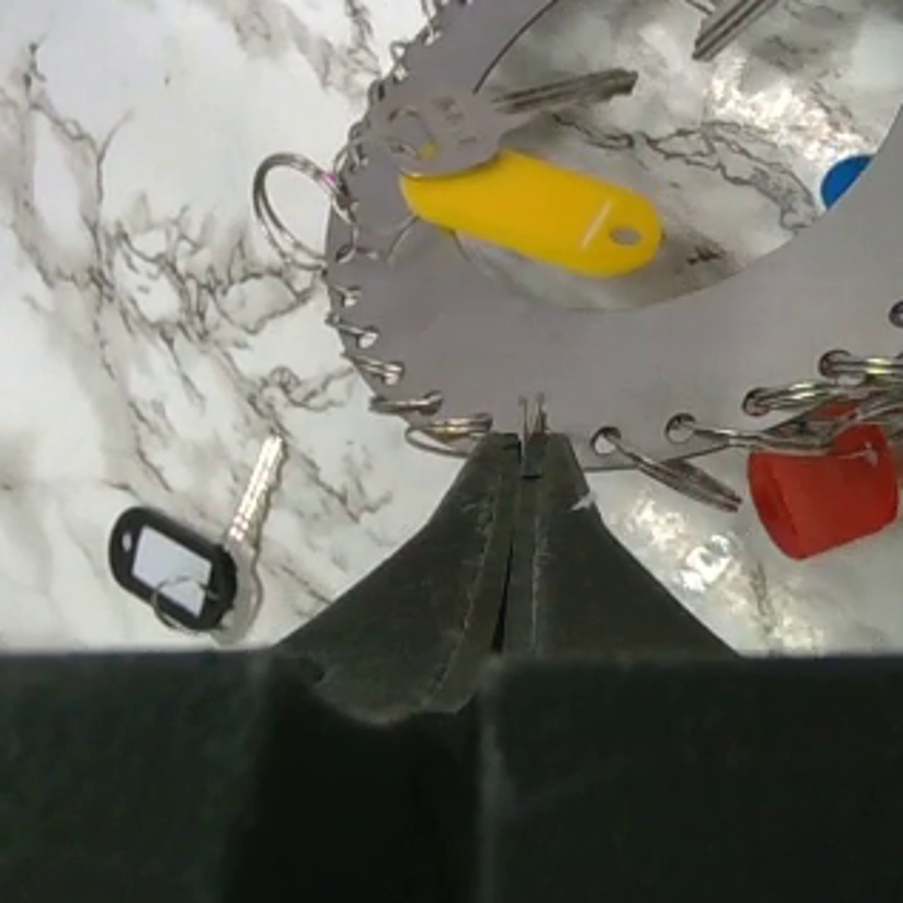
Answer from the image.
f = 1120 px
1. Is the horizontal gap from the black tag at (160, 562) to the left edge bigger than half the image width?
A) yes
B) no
B
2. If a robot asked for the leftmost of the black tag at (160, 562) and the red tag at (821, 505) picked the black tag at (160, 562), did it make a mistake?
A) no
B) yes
A
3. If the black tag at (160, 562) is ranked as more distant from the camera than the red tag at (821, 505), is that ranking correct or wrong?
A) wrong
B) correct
B
